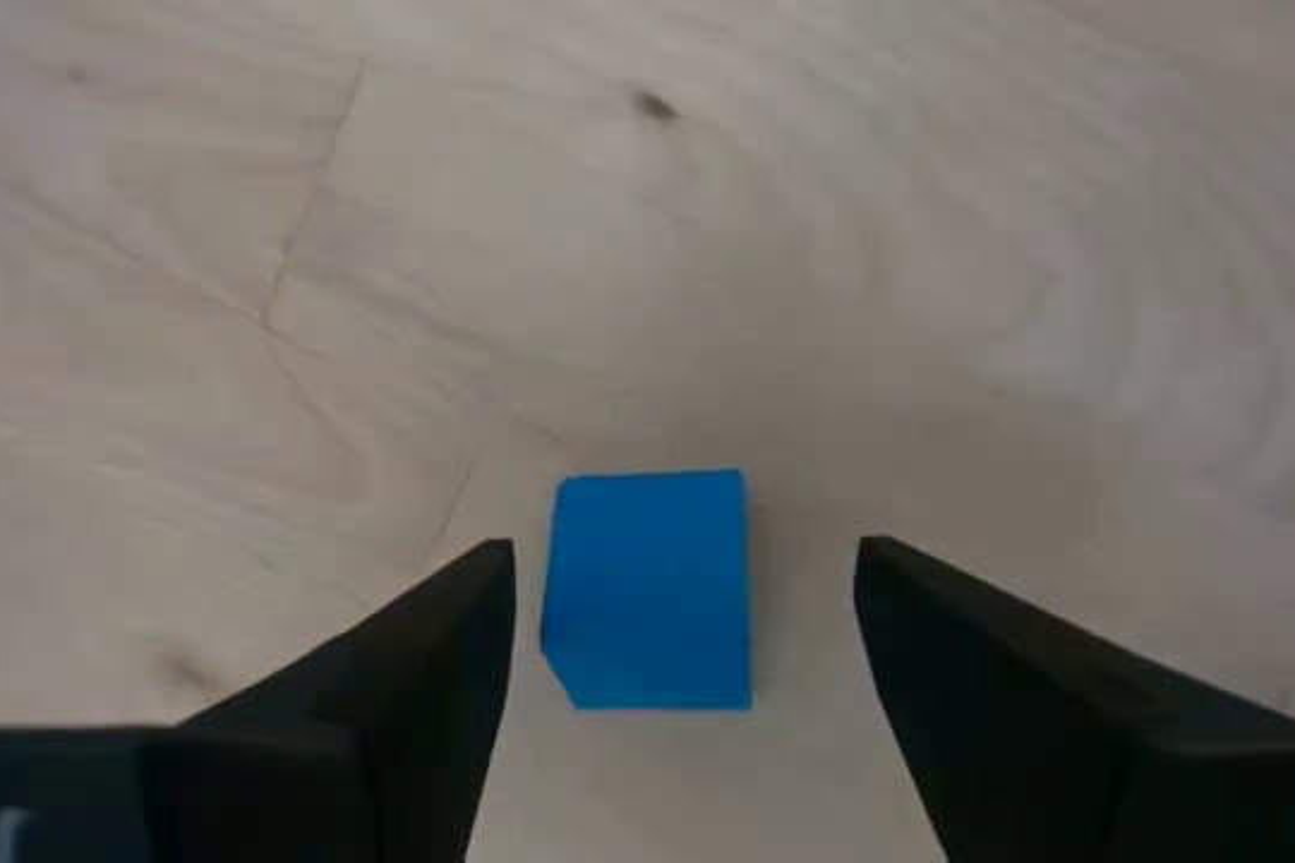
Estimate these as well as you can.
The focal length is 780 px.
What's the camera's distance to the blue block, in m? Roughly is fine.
0.11
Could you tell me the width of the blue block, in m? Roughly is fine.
0.03
